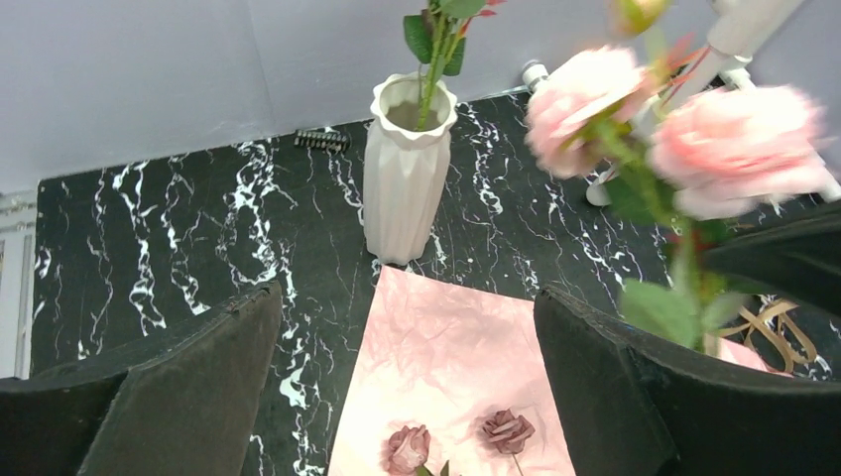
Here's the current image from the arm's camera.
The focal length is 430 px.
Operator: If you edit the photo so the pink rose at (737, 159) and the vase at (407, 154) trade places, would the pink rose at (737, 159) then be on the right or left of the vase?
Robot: Left.
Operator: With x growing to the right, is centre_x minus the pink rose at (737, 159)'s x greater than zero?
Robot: No.
